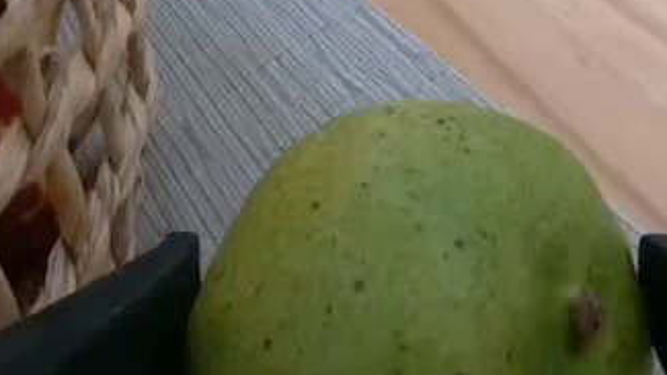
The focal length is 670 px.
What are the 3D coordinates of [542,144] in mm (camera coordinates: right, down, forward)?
(30, -6, 94)

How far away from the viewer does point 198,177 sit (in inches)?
6.98

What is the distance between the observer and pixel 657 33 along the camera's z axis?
167 mm

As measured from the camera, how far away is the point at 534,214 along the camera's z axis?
0.278 feet

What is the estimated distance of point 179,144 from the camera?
0.185 metres

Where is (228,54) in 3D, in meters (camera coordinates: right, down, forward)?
(-0.031, -0.040, 0.200)

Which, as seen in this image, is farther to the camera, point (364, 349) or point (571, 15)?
point (571, 15)

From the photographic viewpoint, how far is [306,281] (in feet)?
0.262

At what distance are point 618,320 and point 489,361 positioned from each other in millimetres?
25

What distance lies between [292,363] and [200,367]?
16mm

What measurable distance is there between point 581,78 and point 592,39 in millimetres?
15

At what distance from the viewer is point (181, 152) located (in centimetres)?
18.3

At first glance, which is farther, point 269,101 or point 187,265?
point 269,101

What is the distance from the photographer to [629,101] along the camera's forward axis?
0.518 feet

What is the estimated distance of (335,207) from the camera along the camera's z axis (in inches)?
3.28

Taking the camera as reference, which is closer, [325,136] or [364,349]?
[364,349]

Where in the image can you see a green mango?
[421, 316]

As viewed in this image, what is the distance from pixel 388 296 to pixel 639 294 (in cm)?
4.5
